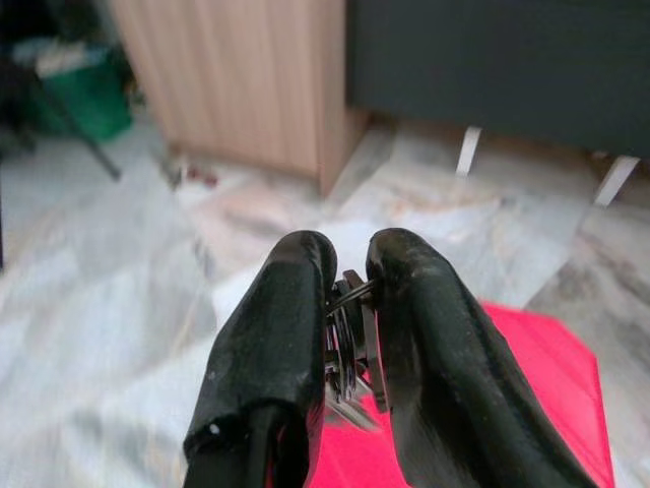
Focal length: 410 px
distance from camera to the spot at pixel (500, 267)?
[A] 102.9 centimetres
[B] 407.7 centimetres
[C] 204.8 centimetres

[A]

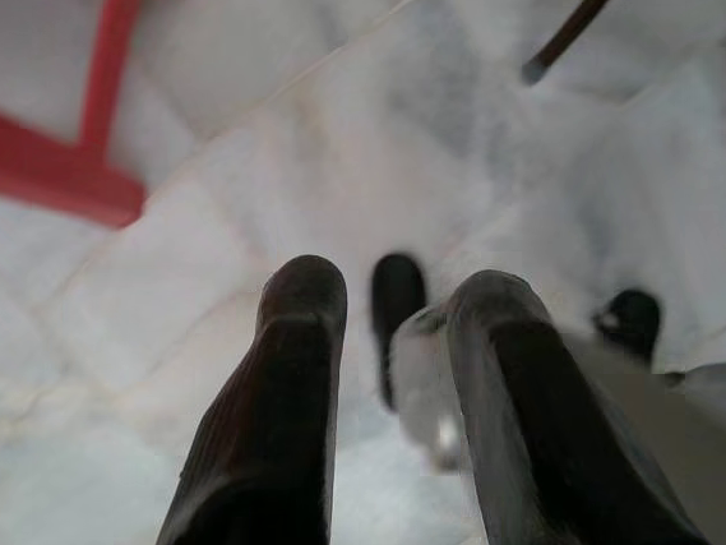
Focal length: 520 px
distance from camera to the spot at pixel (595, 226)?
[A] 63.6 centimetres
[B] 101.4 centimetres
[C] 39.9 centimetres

[A]

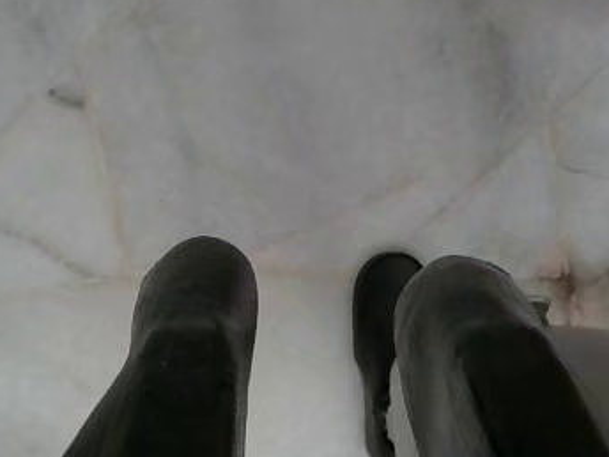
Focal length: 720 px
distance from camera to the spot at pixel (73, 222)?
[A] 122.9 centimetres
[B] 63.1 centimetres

[B]

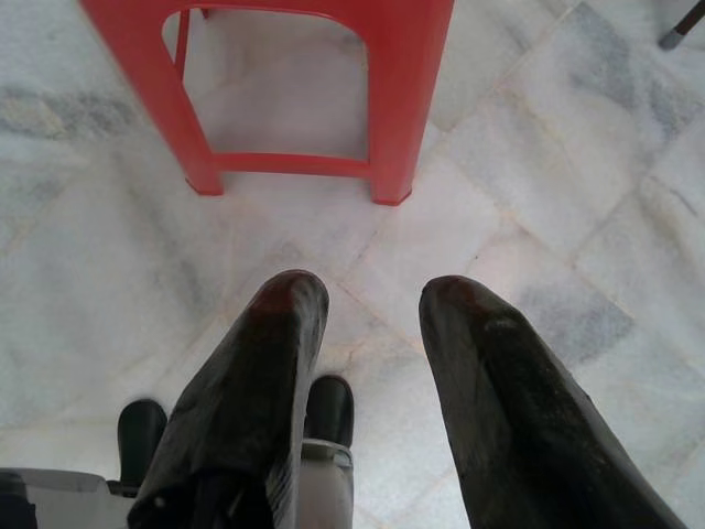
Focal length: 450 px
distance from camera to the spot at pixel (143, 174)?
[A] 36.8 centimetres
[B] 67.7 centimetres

[B]

